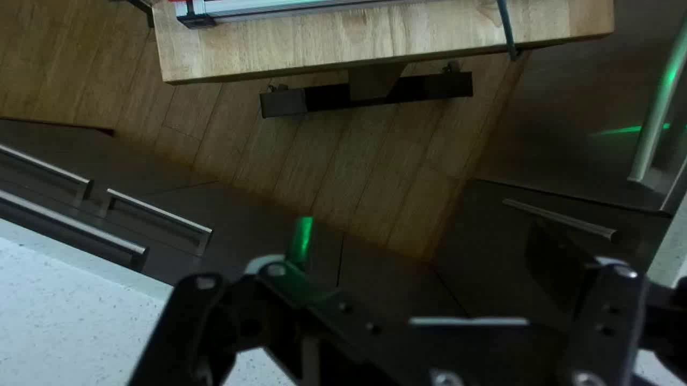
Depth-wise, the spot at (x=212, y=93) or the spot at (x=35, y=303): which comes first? spot at (x=35, y=303)
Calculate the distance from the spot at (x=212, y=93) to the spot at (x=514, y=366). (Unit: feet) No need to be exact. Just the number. 5
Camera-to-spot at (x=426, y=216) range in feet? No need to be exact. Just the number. 5
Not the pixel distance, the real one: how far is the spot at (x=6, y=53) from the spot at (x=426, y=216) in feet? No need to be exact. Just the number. 5
